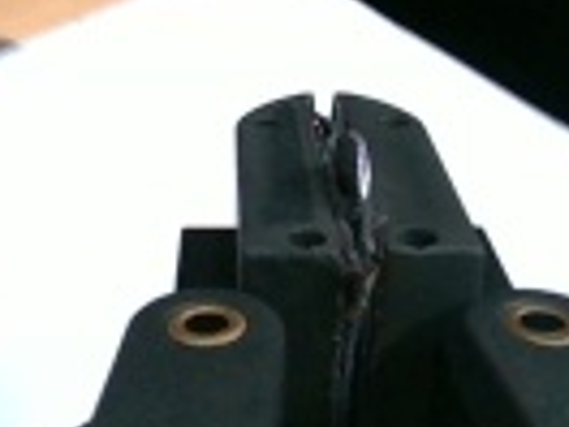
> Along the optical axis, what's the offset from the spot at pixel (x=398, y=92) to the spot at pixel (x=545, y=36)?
62.4 cm.
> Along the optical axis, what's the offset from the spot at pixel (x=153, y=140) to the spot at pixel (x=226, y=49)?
8.6 cm.
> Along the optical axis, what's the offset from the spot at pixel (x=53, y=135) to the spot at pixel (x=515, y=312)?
-38.0 cm.
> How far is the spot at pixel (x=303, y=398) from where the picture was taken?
Its depth is about 8.4 cm.
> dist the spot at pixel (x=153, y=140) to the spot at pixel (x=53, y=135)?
About 5.2 cm, straight-line.
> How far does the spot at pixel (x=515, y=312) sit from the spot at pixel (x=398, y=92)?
About 52.9 cm apart.
